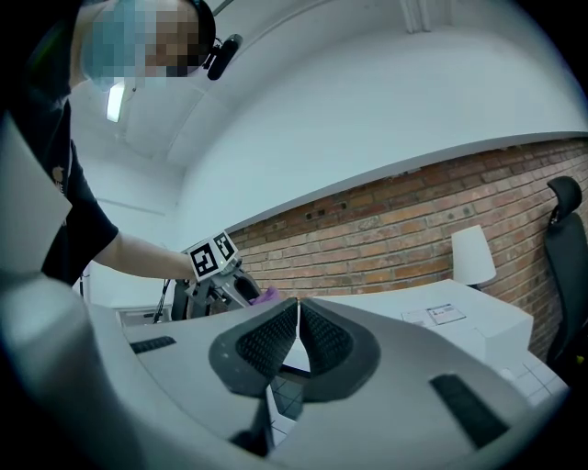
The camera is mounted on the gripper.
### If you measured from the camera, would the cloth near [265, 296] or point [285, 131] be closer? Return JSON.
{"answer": "cloth near [265, 296]"}

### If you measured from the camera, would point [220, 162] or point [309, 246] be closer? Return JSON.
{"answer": "point [309, 246]"}

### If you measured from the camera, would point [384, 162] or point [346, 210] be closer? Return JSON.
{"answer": "point [384, 162]"}

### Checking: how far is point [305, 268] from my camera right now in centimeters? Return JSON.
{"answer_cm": 72}

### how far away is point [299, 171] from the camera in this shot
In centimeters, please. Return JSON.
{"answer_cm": 65}

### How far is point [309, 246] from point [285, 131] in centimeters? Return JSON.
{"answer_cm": 71}

